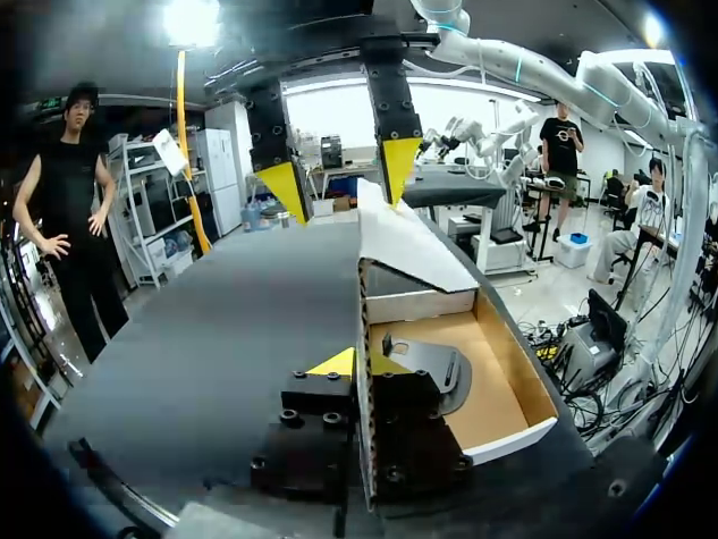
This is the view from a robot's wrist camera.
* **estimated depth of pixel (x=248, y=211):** 350.3 centimeters
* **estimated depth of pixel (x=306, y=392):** 7.2 centimeters
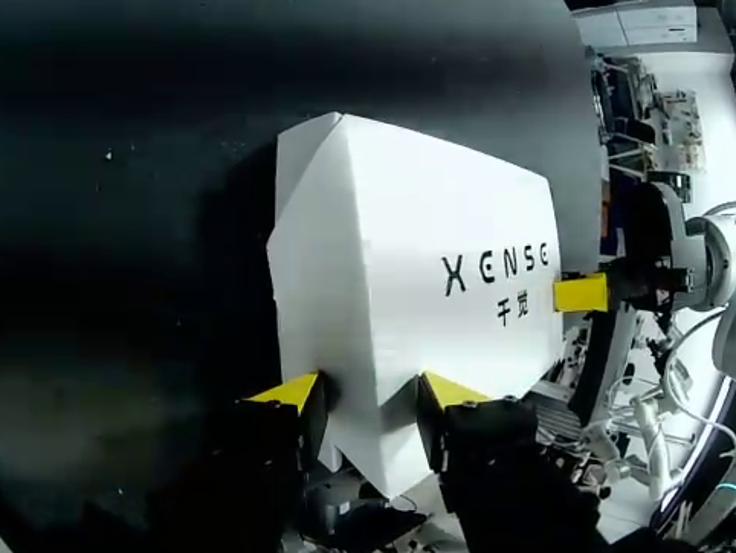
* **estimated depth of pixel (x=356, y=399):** 10.2 centimeters
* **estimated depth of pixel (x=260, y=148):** 12.2 centimeters
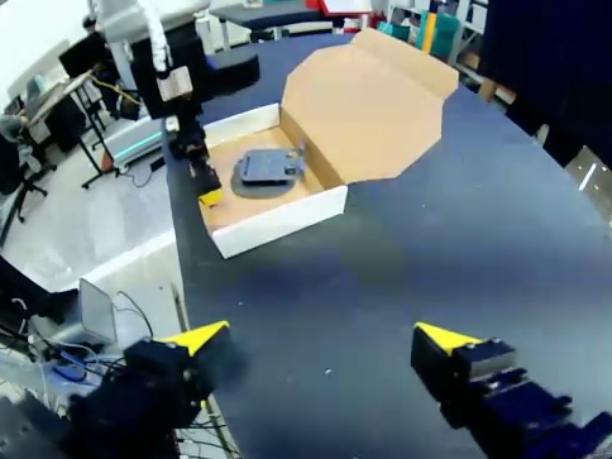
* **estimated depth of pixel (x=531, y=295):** 22.3 centimeters
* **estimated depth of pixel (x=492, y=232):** 27.6 centimeters
